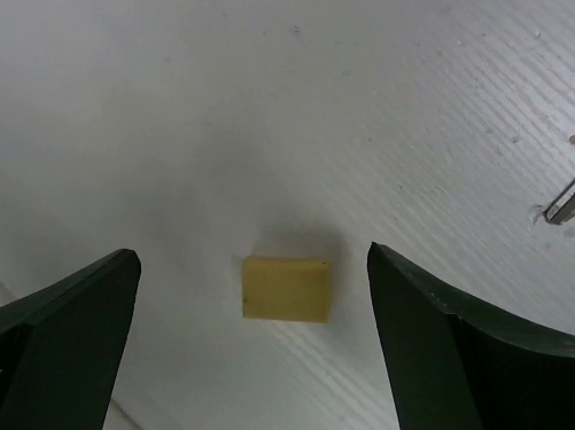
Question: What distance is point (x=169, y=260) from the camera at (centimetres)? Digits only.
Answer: 18

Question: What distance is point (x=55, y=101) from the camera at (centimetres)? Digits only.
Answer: 18

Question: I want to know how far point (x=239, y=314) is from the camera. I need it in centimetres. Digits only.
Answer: 18

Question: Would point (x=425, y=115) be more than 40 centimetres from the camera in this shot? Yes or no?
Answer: no

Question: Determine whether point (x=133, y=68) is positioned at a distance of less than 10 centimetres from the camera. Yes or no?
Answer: no

